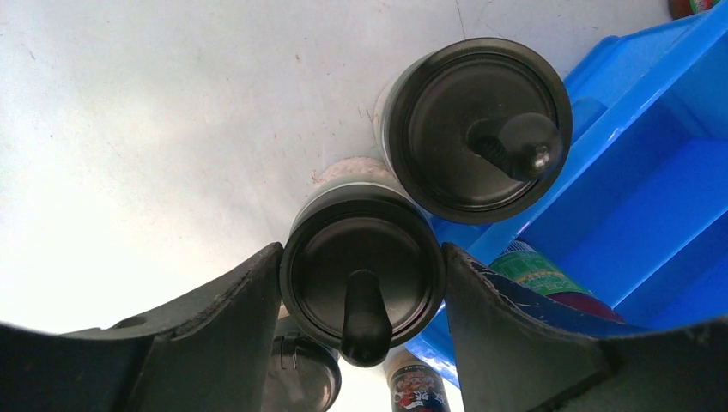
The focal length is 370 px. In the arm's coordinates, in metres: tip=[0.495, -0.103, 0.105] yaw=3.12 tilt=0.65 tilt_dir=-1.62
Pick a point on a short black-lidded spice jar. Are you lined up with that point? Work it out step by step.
Short black-lidded spice jar: at (360, 291)
Going straight down, the gripper lands at: (361, 250)
Offset right in the picture ~ -0.001 m
Offset up in the picture ~ -0.002 m
Picture right, in the arm's axes = (cos(yaw), sin(yaw)) = (cos(3.12), sin(3.12)) = (-1.000, 0.022)
Picture up, in the arm's axes = (-sin(yaw), cos(yaw)) = (-0.022, -1.000)
Move = offset right * picture right + offset up * picture up = -0.001 * (-1.000, 0.022) + (-0.002) * (-0.022, -1.000) = (0.001, 0.002) m
New position = tip + move = (0.495, -0.103) + (0.001, 0.002) = (0.496, -0.101) m
Distance to move = sqrt(0.001**2 + 0.002**2) = 0.002 m
Lined up (within 0.02 m)? 0.002 < 0.02, so yes
